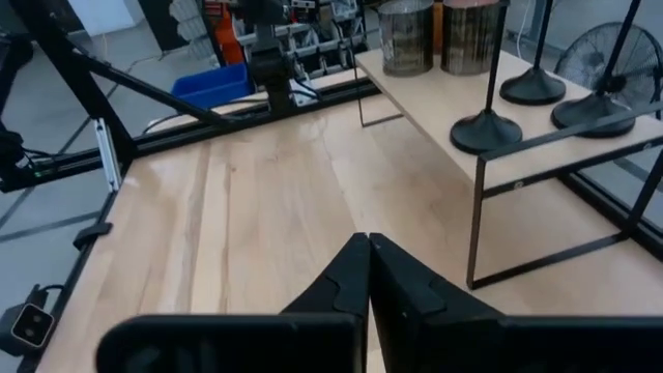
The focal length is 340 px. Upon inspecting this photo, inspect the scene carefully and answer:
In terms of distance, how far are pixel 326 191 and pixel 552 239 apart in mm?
324

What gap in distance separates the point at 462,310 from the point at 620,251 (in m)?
0.452

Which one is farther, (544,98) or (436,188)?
(436,188)

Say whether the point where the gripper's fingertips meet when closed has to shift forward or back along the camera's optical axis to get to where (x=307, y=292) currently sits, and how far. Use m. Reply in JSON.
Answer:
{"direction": "back", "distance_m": 0.043}

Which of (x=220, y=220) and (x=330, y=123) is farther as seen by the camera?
(x=330, y=123)

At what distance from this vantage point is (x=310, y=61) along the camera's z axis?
91.51 inches

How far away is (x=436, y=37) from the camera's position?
49.0cm

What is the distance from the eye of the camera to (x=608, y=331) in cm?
3.4

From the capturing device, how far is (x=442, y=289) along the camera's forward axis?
6.7 cm

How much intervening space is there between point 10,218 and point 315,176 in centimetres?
270.4

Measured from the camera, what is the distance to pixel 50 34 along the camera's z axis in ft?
1.911

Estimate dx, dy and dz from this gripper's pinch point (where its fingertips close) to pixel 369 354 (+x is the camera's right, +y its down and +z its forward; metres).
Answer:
(0.027, 0.155, 0.236)

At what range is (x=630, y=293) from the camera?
0.346 m

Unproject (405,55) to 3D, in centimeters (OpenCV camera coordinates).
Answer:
(10.3, -18.8, 47.3)

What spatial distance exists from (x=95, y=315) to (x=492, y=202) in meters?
0.568

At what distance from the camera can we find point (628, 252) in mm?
380

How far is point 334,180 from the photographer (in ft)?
1.885

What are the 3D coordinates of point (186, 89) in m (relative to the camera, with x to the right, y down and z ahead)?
(-1.092, -0.733, 2.476)

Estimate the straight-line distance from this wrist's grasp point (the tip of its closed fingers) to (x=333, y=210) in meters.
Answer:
0.409

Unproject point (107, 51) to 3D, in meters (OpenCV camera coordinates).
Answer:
(-2.841, -1.717, 4.146)

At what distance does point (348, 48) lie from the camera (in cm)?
231.0

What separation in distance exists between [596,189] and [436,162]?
0.219m

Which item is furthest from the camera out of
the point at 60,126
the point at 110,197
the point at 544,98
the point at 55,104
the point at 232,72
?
the point at 55,104

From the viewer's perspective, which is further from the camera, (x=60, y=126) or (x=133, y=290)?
(x=60, y=126)

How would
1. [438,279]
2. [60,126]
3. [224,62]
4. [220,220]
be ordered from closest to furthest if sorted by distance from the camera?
[438,279] → [220,220] → [224,62] → [60,126]

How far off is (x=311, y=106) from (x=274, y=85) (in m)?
0.096

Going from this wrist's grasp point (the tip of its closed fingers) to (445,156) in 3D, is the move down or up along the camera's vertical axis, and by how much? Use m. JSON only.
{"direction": "up", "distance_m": 0.050}
